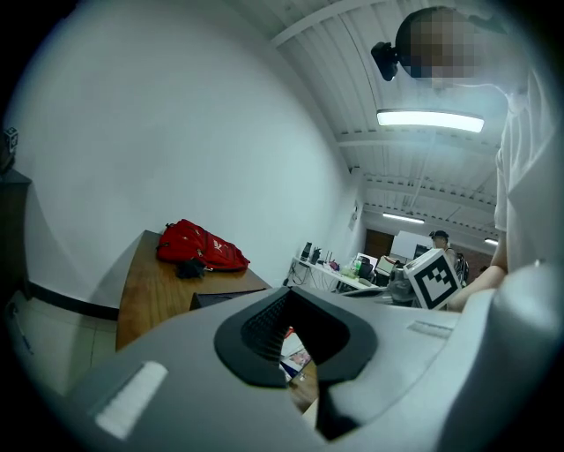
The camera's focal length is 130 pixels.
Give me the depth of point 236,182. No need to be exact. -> 95 centimeters, roughly.
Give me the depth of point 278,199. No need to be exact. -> 131 centimeters, roughly.
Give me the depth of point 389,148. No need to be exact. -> 180 centimeters, roughly.
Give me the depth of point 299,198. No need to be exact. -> 156 centimeters, roughly.
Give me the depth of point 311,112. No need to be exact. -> 138 centimeters, roughly.
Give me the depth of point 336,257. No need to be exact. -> 253 centimeters, roughly.
